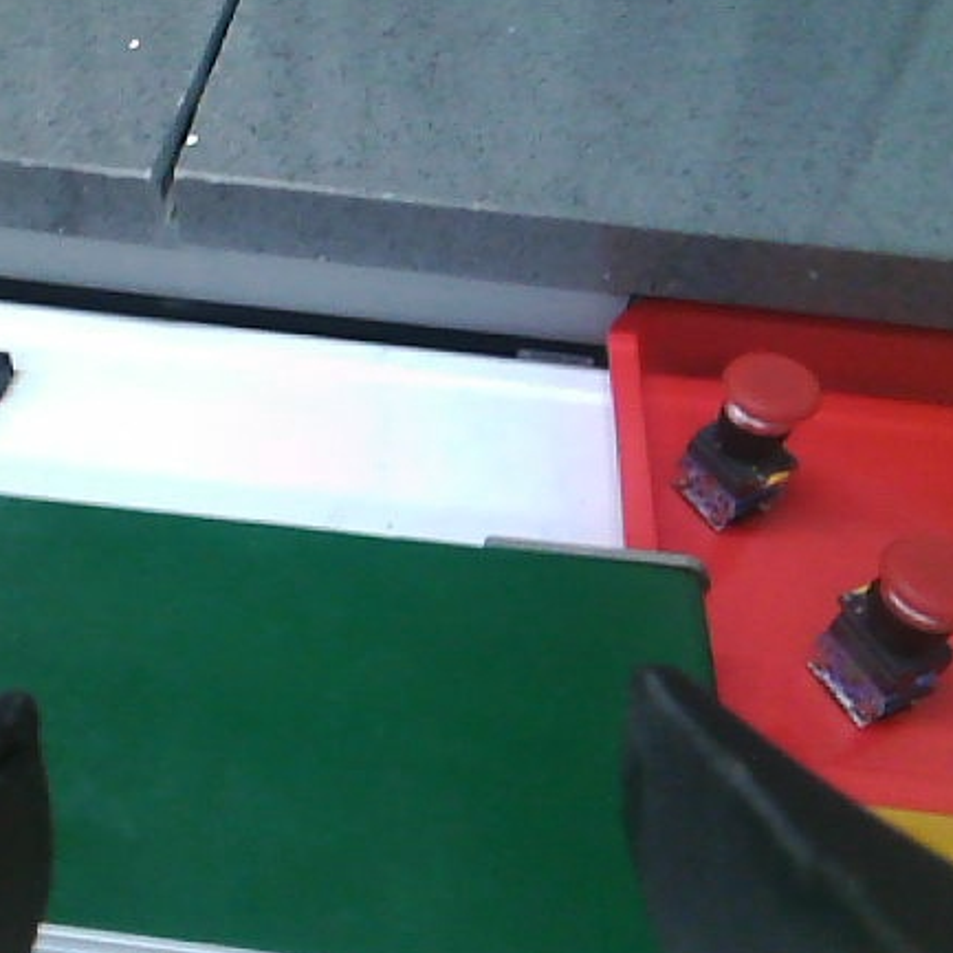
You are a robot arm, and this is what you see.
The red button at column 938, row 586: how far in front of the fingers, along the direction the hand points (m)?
0.240 m in the pointing direction.

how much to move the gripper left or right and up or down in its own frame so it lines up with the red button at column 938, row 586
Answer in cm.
Move 20.6 cm right and 9.9 cm down.

